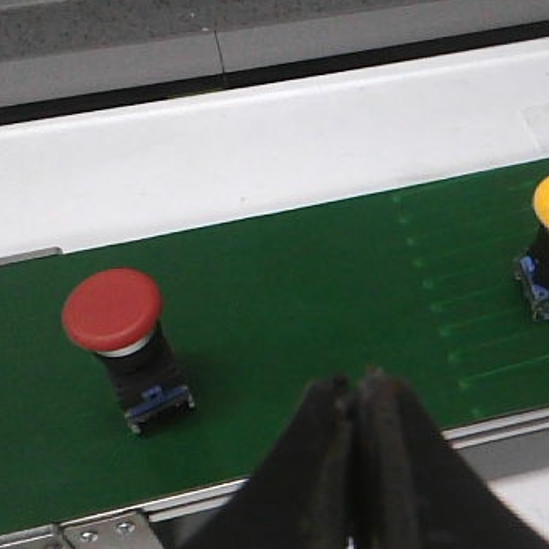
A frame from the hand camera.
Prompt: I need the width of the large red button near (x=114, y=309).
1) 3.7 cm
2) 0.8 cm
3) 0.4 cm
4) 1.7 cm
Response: 1

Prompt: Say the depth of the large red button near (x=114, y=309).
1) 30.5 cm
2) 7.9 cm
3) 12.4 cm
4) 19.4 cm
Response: 1

